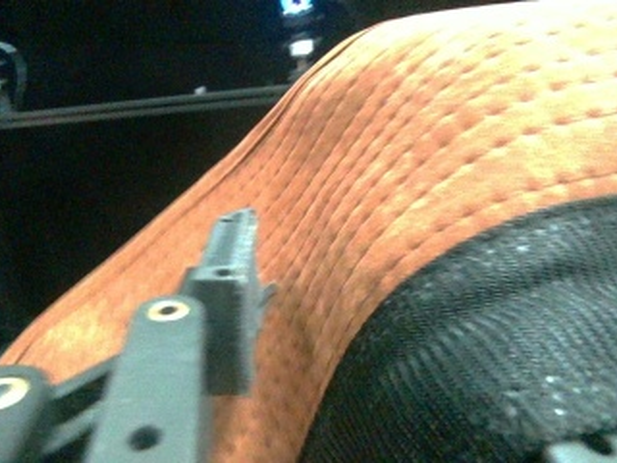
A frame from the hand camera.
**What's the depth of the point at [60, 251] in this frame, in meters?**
1.141m or so.

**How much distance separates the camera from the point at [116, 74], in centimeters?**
Its depth is about 98.2cm.

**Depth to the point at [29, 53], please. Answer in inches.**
The camera is 37.3in from the point at [29, 53].

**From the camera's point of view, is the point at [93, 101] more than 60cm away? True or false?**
True.

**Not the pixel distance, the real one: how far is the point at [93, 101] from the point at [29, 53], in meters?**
Roughly 0.177m in a straight line.

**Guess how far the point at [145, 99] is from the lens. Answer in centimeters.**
Its depth is about 99.6cm.

